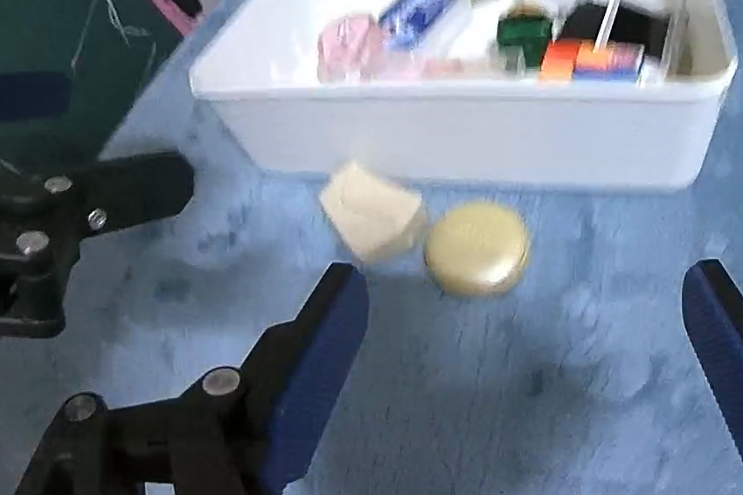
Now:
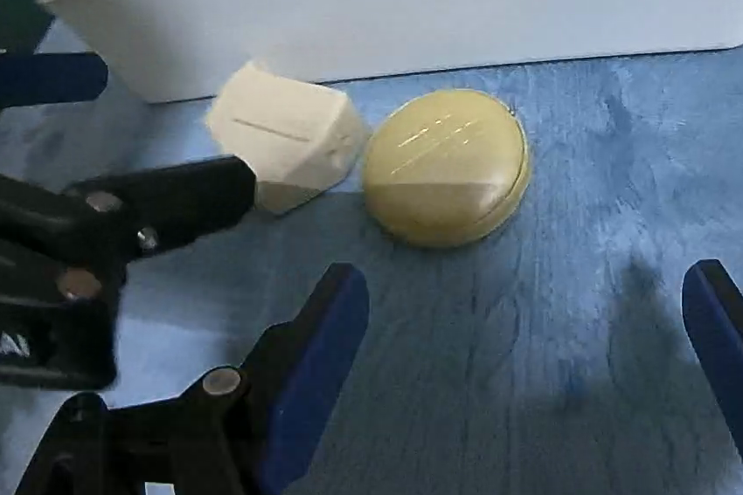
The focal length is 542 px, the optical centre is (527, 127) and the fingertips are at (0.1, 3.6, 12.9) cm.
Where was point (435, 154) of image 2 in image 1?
[472, 242]
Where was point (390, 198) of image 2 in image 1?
[440, 265]
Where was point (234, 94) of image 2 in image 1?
[343, 186]
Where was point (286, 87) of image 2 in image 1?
[380, 188]
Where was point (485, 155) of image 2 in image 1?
[503, 246]
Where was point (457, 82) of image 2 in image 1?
[490, 196]
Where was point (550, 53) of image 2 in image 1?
[551, 185]
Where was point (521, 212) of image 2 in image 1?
[520, 282]
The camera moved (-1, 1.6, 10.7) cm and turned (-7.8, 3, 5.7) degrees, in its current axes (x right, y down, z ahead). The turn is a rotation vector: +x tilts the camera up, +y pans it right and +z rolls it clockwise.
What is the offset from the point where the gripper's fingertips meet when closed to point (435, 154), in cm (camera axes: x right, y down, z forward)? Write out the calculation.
Same point in image 1: (472, 242)
Lens distortion: too large to triangulate
Depth ≈ 15.8 cm
Right of the camera = (x - centre x) * depth / focal length = (435 - 527) * 15.8 / 542 = -2.7 cm
Down from the camera = (y - centre y) * depth / focal length = (154 - 127) * 15.8 / 542 = 0.8 cm
From the fingertips = (right, down, depth) - fingertips = (-2.7, 0.8, 15.8) - (0.1, 3.6, 12.9) = (-2.8, -2.8, 2.9) cm
Between the fingers? no
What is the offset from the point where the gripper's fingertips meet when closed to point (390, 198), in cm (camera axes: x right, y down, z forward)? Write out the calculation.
Same point in image 1: (440, 265)
Lens distortion: small
With the camera's turn undone = (440, 265) rotated by (7.8, -3, -5.7) degrees = (424, 199)
Parallax in x = 424 - 390 = 34 px
Pixels from centre = 424 - 527 = -103 px
Depth = (focal length * move right - pixels from centre * move ahead) / parallax = (542 * (-1) - (-103) * 10.7) / 34 = (-542 - (-1102.1)) / 34 = 560.1 / 34 = 16.5 cm
Right of the camera ≈ -4.3 cm
Down from the camera ≈ 2.2 cm
From the fingertips = (right, down, depth) - fingertips = (-4.3, 2.2, 16.5) - (0.1, 3.6, 12.9) = (-4.4, -1.4, 3.6) cm
Between the fingers? no
